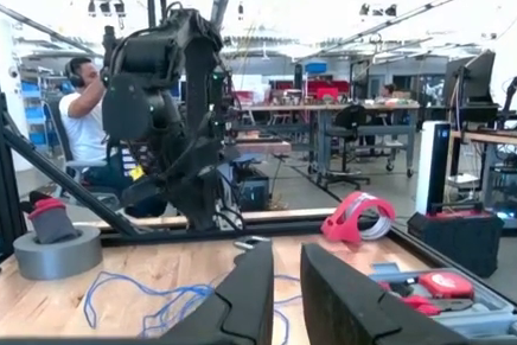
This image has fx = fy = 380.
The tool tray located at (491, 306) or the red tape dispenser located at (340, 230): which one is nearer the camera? Closer: the tool tray
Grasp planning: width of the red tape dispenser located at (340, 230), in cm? The red tape dispenser located at (340, 230): about 13.1 centimetres.
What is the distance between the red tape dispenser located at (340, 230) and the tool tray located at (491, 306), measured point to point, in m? It's about 0.313 metres.
